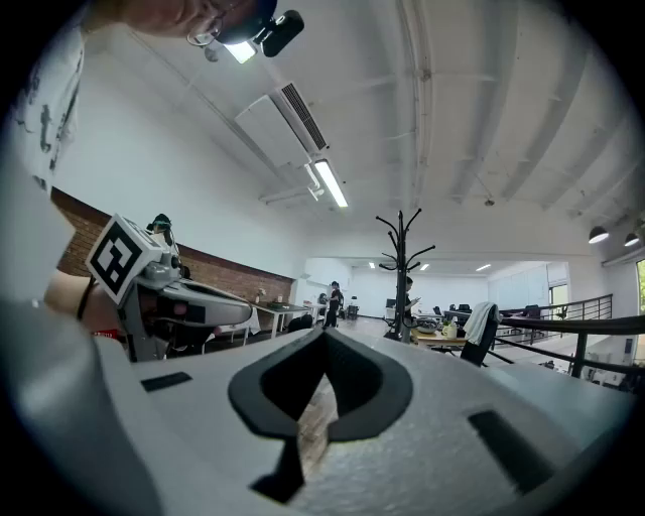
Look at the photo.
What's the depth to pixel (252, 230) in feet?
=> About 9.3 feet.
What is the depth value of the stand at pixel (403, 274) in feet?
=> About 2.7 feet.
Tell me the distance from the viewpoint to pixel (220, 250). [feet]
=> About 7.5 feet.
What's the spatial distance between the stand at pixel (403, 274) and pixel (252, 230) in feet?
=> About 9.2 feet.
